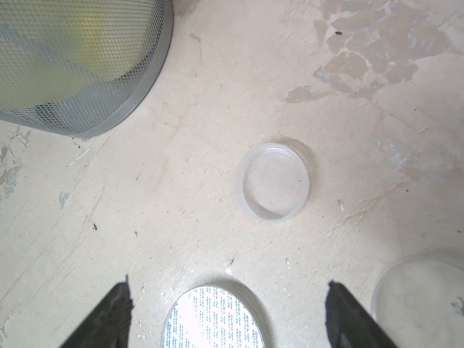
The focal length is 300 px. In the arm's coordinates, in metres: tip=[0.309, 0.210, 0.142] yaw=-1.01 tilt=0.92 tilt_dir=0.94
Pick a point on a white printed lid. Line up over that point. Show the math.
White printed lid: pixel (216, 336)
Spot straight below the gripper: (313, 281)
Error right in the image ≈ -0.071 m
Error up in the image ≈ -0.036 m
Image right, in the arm's axes = (cos(yaw), sin(yaw)) = (cos(-1.01), sin(-1.01)) = (0.532, -0.847)
Image up, in the arm's axes = (-sin(yaw), cos(yaw)) = (0.847, 0.532)
Move = error right × image right + error up × image up = -0.071 × (0.532, -0.847) + (-0.036) × (0.847, 0.532) = (-0.068, 0.041) m
New position = tip + move = (0.309, 0.210) + (-0.068, 0.041) = (0.241, 0.251) m
Length of the move = √((-0.068)² + 0.041²) = 0.079 m
Lined up to begin with (within 0.02 m)? 0.079 ≥ 0.02, so no
